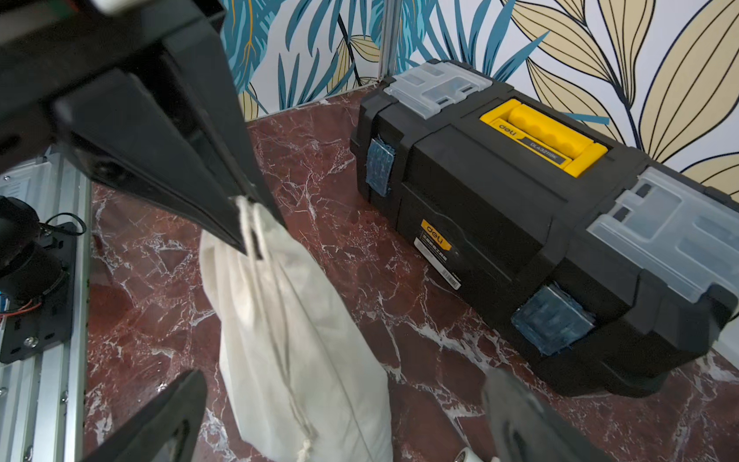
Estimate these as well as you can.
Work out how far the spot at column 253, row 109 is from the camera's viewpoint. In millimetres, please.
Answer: 697 mm, roughly.
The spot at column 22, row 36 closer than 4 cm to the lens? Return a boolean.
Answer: false
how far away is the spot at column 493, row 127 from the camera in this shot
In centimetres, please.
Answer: 36.0 cm, roughly.
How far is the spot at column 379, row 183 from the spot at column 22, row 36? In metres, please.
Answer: My estimate is 0.378 m.
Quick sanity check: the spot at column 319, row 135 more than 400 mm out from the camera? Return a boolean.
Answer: true
